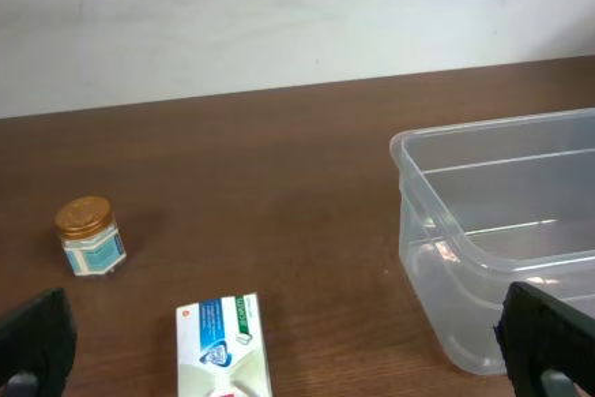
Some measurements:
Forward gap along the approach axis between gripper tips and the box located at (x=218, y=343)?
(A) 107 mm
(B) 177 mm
A
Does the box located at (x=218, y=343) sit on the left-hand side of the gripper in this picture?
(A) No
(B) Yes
B
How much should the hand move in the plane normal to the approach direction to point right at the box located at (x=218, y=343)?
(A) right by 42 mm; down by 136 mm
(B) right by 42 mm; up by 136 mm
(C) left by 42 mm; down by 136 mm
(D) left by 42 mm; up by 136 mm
C
